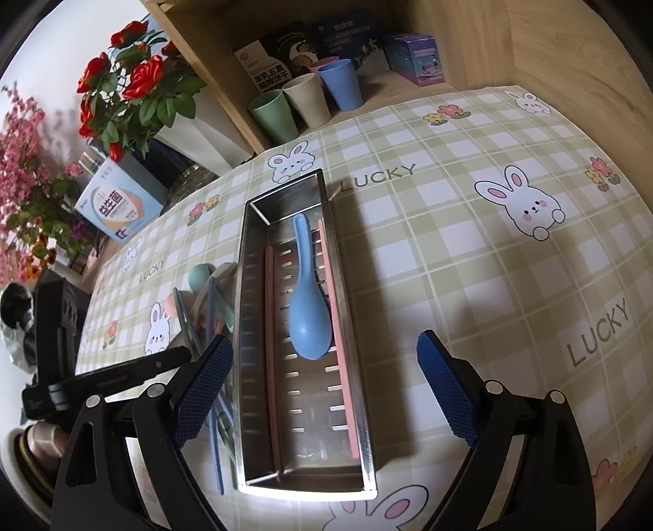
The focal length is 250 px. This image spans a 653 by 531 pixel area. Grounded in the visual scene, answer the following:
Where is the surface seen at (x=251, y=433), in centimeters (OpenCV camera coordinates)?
(-5.3, 12.0, 15.5)

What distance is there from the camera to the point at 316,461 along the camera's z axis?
152 millimetres

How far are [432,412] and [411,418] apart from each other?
15 millimetres

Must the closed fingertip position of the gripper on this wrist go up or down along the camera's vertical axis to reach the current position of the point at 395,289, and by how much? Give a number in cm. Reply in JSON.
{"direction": "up", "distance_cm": 2.2}

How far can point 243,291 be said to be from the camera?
0.214m

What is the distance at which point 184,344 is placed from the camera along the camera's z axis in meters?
0.242

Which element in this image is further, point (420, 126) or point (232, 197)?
point (232, 197)

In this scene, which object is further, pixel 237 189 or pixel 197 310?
pixel 237 189

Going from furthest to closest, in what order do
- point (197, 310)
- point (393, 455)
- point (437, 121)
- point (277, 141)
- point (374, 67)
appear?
point (374, 67) → point (277, 141) → point (437, 121) → point (197, 310) → point (393, 455)

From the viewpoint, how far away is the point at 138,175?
1.671 feet

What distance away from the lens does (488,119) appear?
0.837ft

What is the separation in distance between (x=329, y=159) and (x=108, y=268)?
703mm

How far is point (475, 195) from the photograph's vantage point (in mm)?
210

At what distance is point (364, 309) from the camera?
0.664 ft

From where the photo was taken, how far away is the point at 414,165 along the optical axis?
0.856 feet

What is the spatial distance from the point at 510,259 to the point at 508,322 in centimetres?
5.5

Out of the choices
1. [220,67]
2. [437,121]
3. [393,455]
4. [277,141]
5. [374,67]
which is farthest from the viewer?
[374,67]

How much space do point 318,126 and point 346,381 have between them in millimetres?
460

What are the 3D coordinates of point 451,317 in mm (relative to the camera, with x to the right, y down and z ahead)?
(97, 35, 169)

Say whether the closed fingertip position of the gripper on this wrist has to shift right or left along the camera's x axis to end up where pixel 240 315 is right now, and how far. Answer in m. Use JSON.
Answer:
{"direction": "left", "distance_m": 0.068}

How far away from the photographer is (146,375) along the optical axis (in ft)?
0.520

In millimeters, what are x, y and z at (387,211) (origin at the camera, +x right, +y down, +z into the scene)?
(65, -60, 242)

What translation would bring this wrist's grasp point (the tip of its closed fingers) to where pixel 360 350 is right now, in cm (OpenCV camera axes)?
(2.8, 2.4, 5.7)

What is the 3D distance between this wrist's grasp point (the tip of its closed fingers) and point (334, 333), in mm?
68

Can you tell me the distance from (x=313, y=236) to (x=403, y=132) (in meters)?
0.204

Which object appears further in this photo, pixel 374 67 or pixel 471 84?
pixel 374 67

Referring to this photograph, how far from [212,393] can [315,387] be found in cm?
11.1
